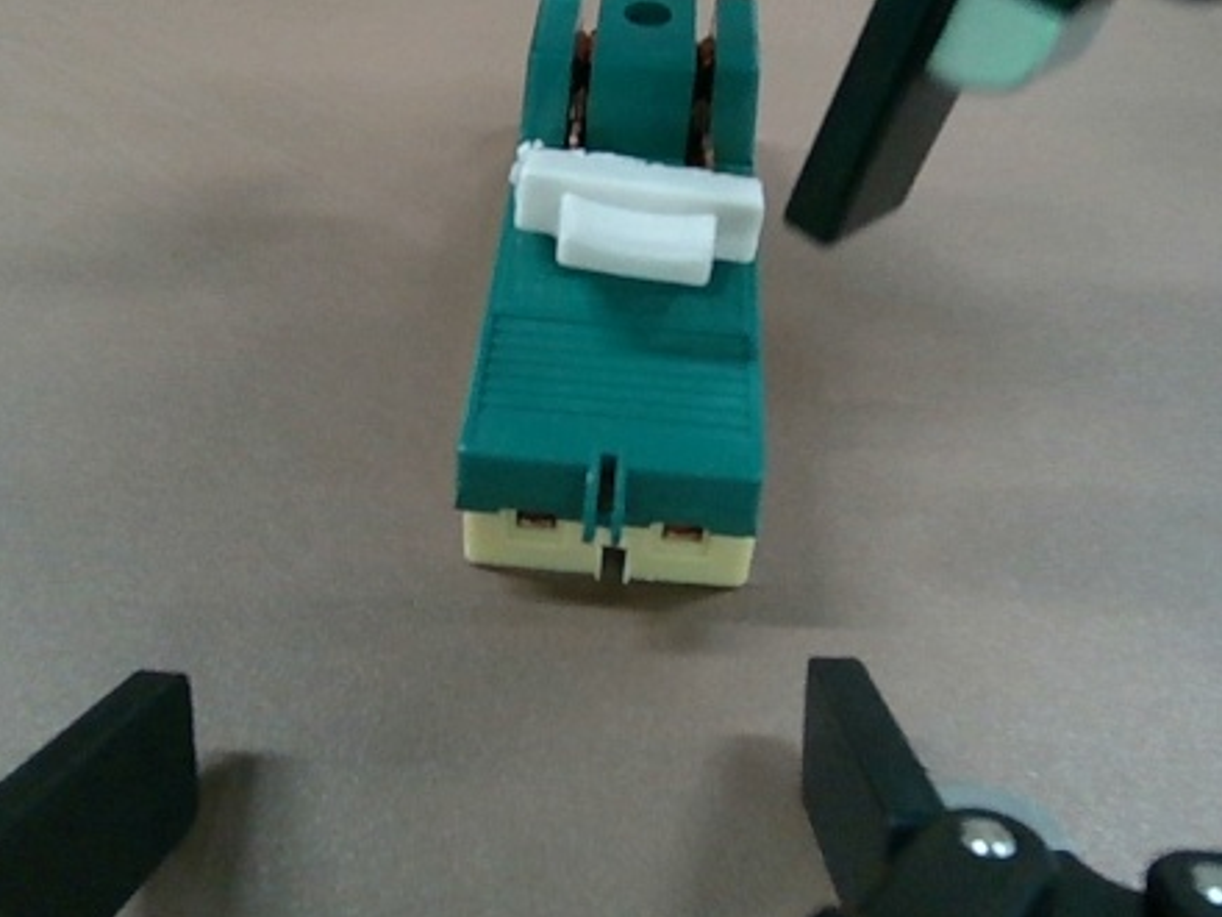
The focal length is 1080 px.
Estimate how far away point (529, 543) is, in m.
0.162
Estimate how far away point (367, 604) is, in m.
0.164
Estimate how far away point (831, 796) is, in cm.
13.4
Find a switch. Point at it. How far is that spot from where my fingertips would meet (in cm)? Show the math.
Where the fingertips would meet: pixel (499, 724), depth ≈ 16.4 cm
Switch: pixel (623, 345), depth ≈ 16.3 cm
Ahead = object depth − fingertip depth = 16.3 − 16.4 = -0.1 cm
Right of the fingertips ≈ 1.9 cm
Down from the fingertips ≈ -5.8 cm
Total distance = √(ahead² + right² + down²) = √((-0.1)² + 1.9² + (-5.8)²) = 6.1 cm
